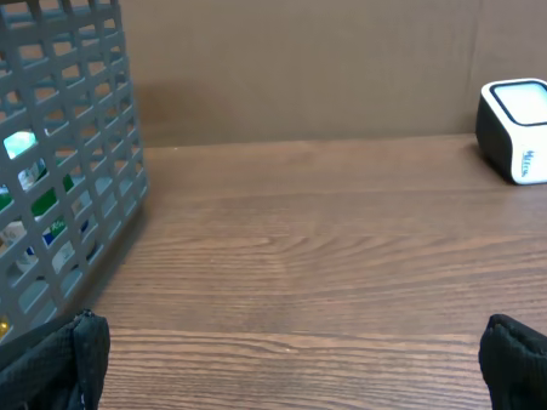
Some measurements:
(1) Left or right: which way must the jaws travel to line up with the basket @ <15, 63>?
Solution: Left
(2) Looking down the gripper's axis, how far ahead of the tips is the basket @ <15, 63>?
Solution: 6.7 inches
